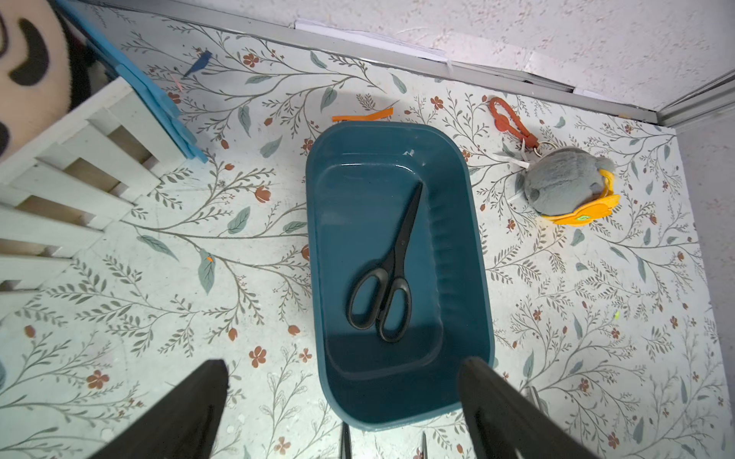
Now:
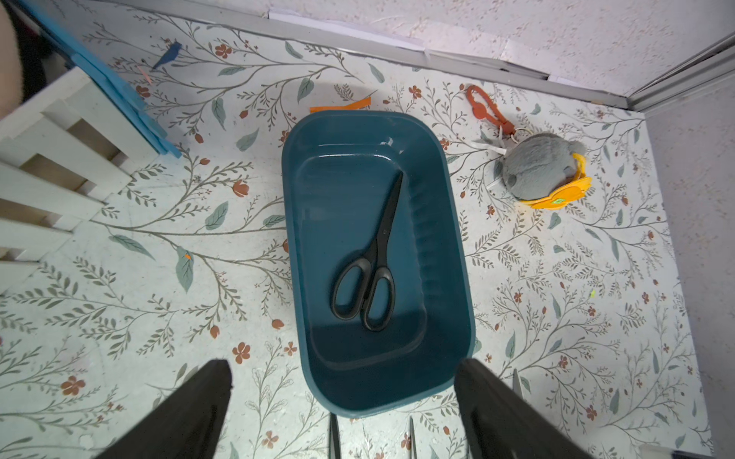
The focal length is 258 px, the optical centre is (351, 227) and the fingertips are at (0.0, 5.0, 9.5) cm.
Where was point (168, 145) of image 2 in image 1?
[195, 151]
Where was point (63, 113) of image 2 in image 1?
[105, 120]
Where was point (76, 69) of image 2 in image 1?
[119, 79]
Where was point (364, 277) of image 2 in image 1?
[380, 287]
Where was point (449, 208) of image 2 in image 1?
[470, 221]
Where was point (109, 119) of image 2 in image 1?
[145, 126]
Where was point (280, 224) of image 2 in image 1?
[300, 230]
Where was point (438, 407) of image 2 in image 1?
[451, 423]
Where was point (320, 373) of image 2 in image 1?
[335, 382]
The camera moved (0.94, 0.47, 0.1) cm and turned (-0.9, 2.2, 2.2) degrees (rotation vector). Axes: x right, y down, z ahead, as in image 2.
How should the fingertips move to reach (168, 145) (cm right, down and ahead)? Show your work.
In image 1: (195, 151)
Lens distortion: small, but non-square pixels can throw off triangulation
Depth by eye ≈ 23.8 cm
Right of the camera ≈ -16.9 cm
Down from the camera ≈ -7.1 cm
Offset = (right, down, depth) − fingertips = (-16.9, -7.1, 23.8) − (0.0, 5.0, 9.5) = (-16.9, -12.1, 14.3) cm
Between the fingers? no
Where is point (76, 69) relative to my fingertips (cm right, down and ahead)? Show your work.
In image 1: (119, 79)
Lens distortion: small, but non-square pixels can throw off triangulation
Depth by eye ≈ 15.5 cm
Right of the camera ≈ -16.6 cm
Down from the camera ≈ -9.0 cm
Offset = (right, down, depth) − fingertips = (-16.6, -9.0, 15.5) − (0.0, 5.0, 9.5) = (-16.6, -14.0, 6.0) cm
Between the fingers? no
